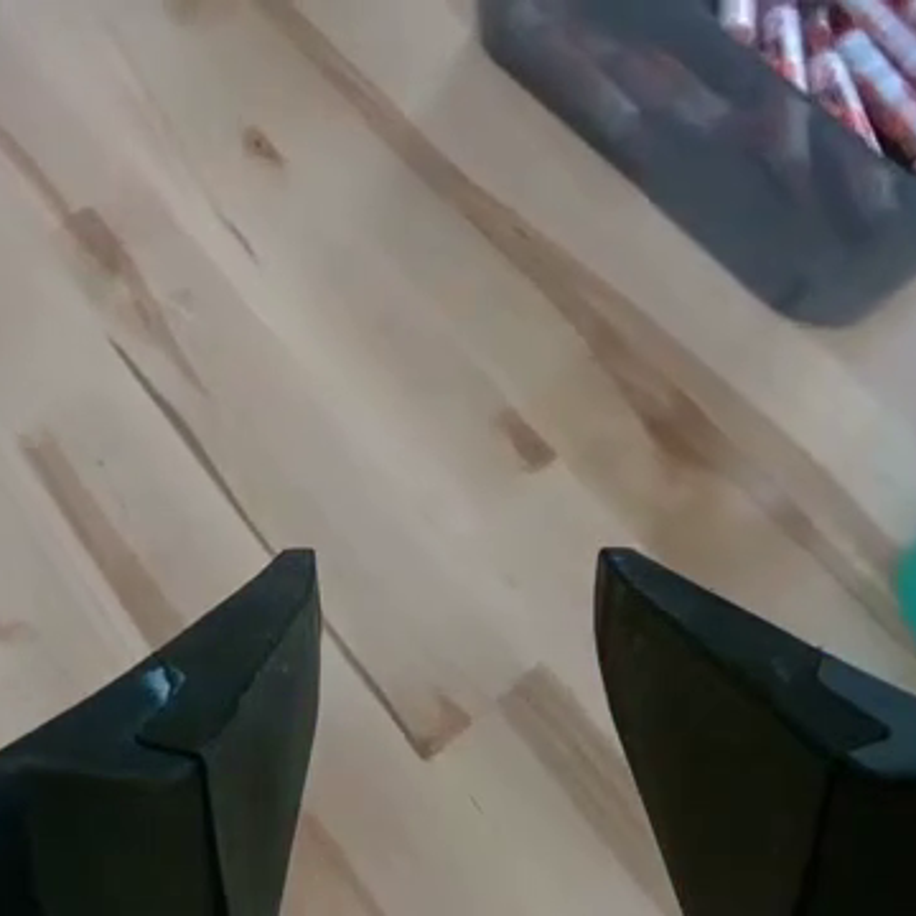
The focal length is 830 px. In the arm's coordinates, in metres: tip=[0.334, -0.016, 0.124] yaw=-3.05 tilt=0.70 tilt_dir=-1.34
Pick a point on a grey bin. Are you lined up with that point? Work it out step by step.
Grey bin: at (820, 220)
Where the gripper would land if it went straight down: (488, 674)
Offset right in the image: about 0.098 m
Offset up in the image: about 0.122 m
Image right, in the arm's axes = (cos(yaw), sin(yaw)) = (cos(-3.05), sin(-3.05)) = (-0.996, -0.091)
Image up, in the arm's axes = (-sin(yaw), cos(yaw)) = (0.091, -0.996)
Move = offset right * image right + offset up * image up = 0.098 * (-0.996, -0.091) + 0.122 * (0.091, -0.996) = (-0.087, -0.130) m
Target = tip + move = (0.334, -0.016) + (-0.087, -0.130) = (0.247, -0.146) m
Length of the move = sqrt((-0.087)^2 + (-0.130)^2) = 0.156 m
Lined up (within 0.02 m)? 0.156 >= 0.02, so no
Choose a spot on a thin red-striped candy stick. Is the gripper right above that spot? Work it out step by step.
Thin red-striped candy stick: at (899, 113)
Where the gripper would land if it went straight down: (488, 674)
Offset right in the image: about 0.140 m
Offset up in the image: about 0.177 m
Image right, in the arm's axes = (cos(yaw), sin(yaw)) = (cos(-3.05), sin(-3.05)) = (-0.996, -0.091)
Image up, in the arm's axes = (-sin(yaw), cos(yaw)) = (0.091, -0.996)
Move = offset right * image right + offset up * image up = 0.140 * (-0.996, -0.091) + 0.177 * (0.091, -0.996) = (-0.123, -0.189) m
Target = tip + move = (0.334, -0.016) + (-0.123, -0.189) = (0.211, -0.205) m
Length of the move = sqrt((-0.123)^2 + (-0.189)^2) = 0.225 m
Lined up (within 0.02 m)? 0.225 >= 0.02, so no
